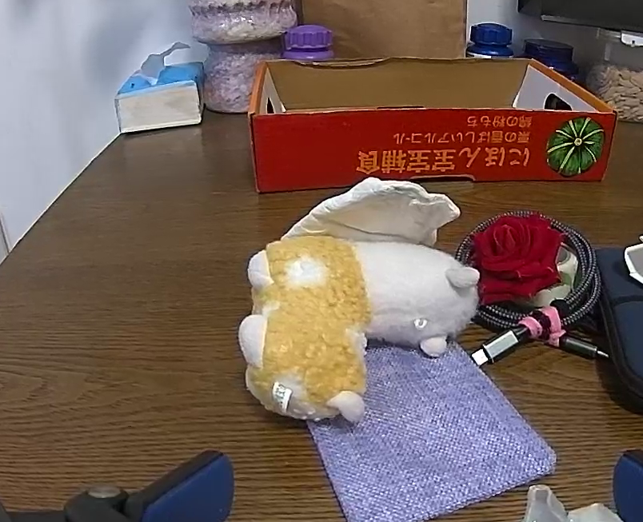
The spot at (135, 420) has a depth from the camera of 287 millimeters.
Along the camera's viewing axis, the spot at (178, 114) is 686 millimeters out.
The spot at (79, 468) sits 261 millimeters from the camera.
